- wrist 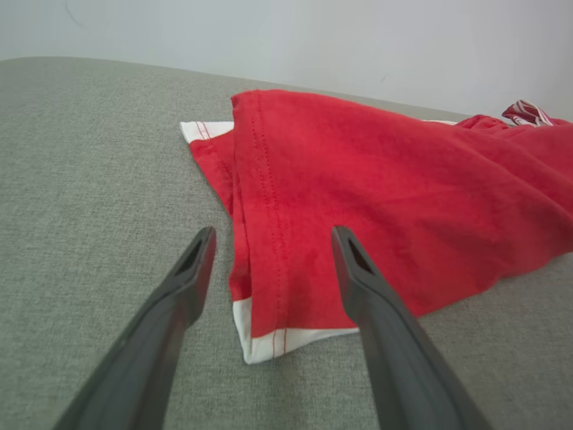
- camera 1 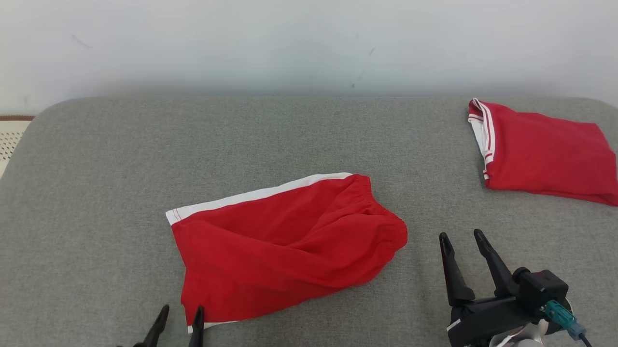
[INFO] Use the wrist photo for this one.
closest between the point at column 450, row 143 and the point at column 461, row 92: the point at column 450, row 143
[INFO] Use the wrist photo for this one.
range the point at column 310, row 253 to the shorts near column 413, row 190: 0.073m
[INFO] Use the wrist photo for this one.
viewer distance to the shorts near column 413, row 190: 0.175m
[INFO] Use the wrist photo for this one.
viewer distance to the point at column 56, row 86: 0.264m
